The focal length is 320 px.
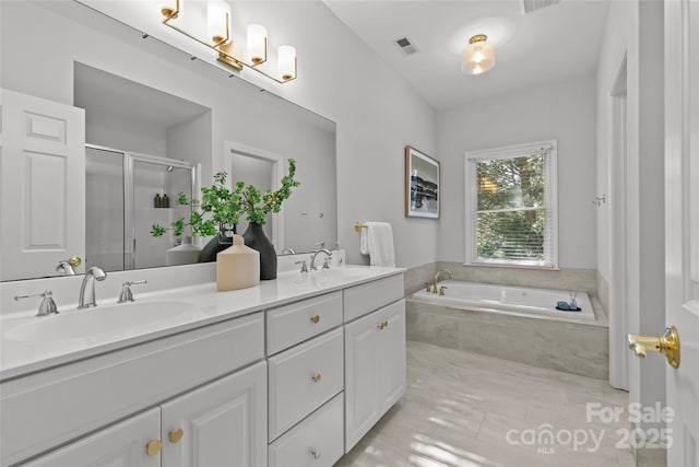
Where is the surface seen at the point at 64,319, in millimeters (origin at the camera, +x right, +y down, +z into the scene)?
(-815, 247, 927)

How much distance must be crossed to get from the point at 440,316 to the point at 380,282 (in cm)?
146

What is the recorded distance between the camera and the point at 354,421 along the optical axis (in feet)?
4.94

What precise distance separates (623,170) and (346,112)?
6.10 ft

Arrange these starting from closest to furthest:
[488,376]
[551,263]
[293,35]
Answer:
1. [293,35]
2. [488,376]
3. [551,263]

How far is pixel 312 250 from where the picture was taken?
2.11 m

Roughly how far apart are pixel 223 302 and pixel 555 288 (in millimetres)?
3474

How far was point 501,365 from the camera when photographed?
2574 mm

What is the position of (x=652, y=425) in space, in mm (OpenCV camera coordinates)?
(1242, 788, 1327)

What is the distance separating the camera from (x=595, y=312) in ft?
8.56

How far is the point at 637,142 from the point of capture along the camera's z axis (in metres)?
1.34

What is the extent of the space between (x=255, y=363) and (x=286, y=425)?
30 centimetres

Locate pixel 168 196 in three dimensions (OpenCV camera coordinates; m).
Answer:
(-0.76, -0.16, 1.36)

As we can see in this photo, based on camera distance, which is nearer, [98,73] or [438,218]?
[98,73]

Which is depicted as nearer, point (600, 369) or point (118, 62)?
point (118, 62)

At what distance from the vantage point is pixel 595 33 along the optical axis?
100 inches

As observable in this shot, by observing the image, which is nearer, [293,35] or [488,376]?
[293,35]

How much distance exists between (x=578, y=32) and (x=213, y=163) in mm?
2903

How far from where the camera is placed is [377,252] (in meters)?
2.49

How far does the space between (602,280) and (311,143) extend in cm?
266

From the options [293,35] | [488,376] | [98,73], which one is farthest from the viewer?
[488,376]

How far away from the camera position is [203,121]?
1.49 metres

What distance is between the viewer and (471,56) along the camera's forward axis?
2.57m
